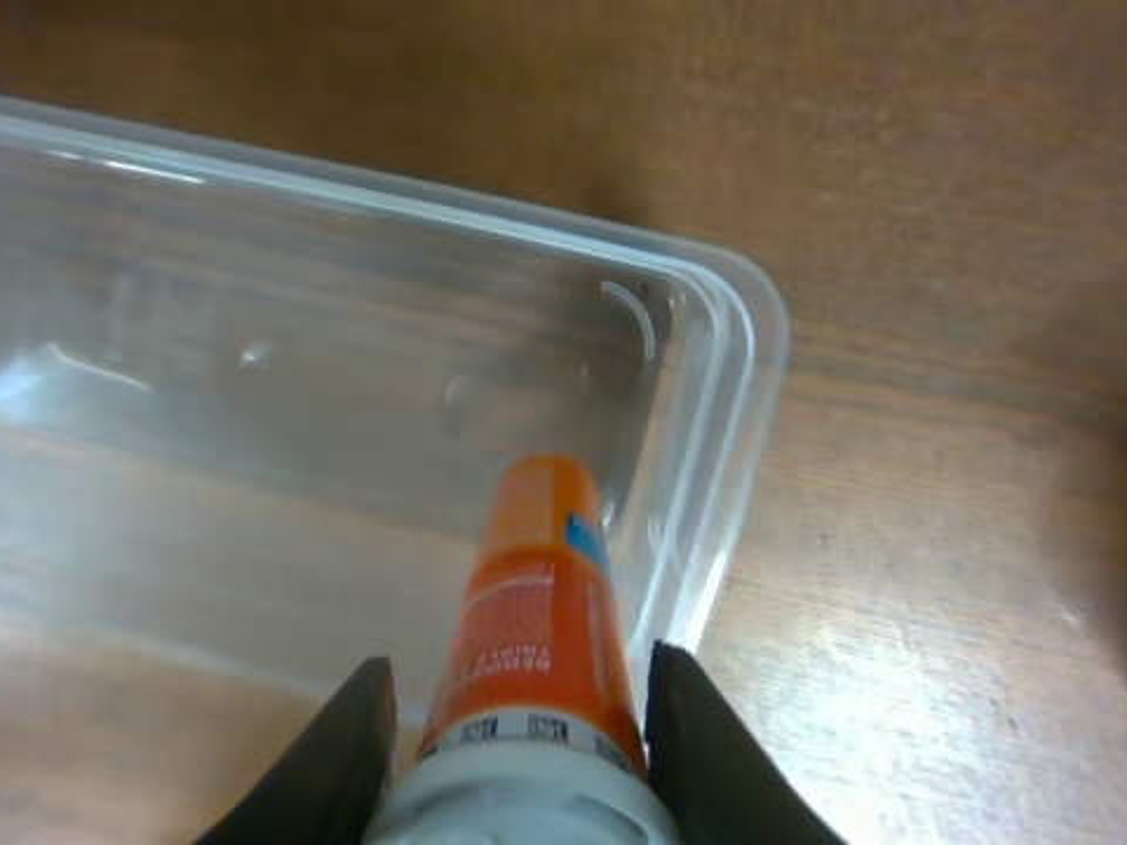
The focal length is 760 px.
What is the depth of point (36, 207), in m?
0.287
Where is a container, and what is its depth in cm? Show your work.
Location: (165, 364)
Opposite edges: (171, 654), (276, 155)
Span in pixels = sqrt((276 - 171)^2 + (654 - 155)^2) = 510 px
Physical span ≈ 20.9 cm
Distance = focal length * physical span / span in pixels = 760 * 20.9 / 510 = 31.1 cm
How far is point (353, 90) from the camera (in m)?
0.262
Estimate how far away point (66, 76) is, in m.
0.275
